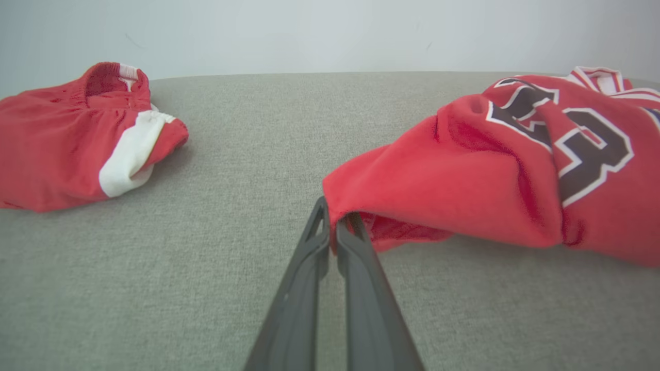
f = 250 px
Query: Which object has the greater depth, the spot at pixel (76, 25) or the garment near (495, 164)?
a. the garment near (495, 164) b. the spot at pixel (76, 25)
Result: b
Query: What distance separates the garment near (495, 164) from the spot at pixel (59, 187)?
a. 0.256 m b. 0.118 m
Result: a
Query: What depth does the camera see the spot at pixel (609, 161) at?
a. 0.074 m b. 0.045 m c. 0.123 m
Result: c
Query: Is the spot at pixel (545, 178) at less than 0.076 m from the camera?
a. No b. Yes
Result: a
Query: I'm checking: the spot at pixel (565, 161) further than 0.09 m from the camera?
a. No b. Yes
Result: b
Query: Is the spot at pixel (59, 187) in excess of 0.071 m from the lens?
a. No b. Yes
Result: b
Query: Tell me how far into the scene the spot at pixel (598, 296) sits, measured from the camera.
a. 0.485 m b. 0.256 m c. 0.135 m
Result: c
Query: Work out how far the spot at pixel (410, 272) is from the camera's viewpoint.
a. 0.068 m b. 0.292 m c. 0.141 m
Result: c
